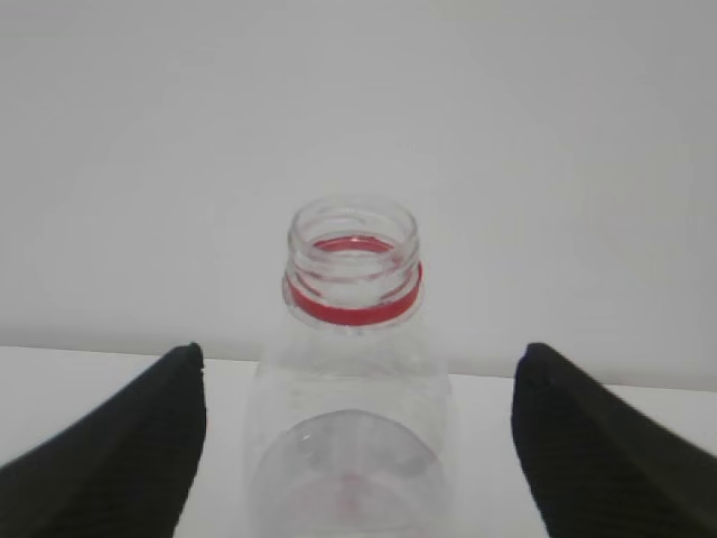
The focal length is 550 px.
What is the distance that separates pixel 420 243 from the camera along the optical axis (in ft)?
1.11

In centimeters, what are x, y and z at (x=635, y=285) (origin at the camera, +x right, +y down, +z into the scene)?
(17.2, 2.3, 34.7)

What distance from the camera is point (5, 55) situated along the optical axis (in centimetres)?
29.0

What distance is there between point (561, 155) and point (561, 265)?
0.07 meters

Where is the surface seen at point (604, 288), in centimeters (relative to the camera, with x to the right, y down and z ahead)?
(15.4, 2.5, 35.0)

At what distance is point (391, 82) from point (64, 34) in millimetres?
169

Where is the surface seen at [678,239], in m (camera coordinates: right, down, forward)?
(0.187, -0.006, 0.327)

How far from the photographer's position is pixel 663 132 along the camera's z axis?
291mm

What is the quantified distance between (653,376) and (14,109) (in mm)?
437

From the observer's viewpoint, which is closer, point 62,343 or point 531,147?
point 531,147

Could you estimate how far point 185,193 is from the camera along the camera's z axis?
33.0cm

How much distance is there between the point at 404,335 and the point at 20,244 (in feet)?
0.85

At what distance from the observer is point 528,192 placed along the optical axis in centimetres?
31.5

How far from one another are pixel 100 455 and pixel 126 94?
10.39 inches

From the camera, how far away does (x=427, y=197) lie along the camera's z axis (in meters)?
0.32

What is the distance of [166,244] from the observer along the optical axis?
35.3 centimetres

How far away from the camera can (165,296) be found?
0.38 m

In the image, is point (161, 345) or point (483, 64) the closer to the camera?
point (483, 64)

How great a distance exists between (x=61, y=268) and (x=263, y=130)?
7.03 inches

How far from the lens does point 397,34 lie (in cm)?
27.0
